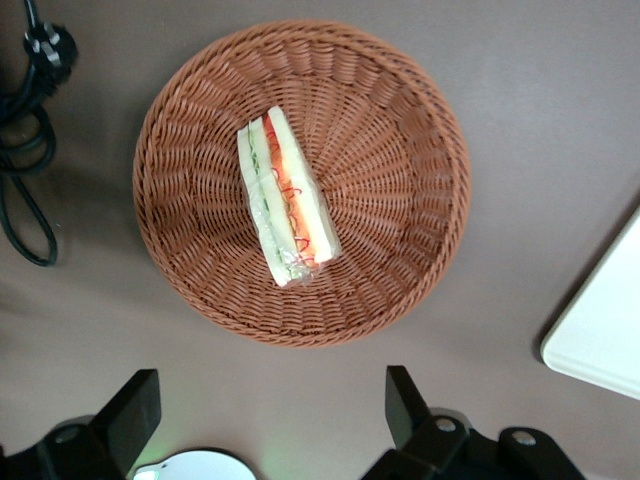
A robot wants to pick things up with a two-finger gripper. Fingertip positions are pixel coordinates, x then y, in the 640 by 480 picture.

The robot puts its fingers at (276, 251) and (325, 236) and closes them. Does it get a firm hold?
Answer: No

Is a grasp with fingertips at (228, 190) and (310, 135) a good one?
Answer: Yes

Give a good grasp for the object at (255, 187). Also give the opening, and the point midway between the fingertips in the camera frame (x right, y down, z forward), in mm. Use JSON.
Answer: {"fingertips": [[259, 261], [333, 203]], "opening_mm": 76, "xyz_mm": [-21, -9, 304]}

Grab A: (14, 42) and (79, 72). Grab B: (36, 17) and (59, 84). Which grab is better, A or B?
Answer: A

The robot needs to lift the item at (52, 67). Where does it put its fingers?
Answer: [[16, 38], [79, 65]]

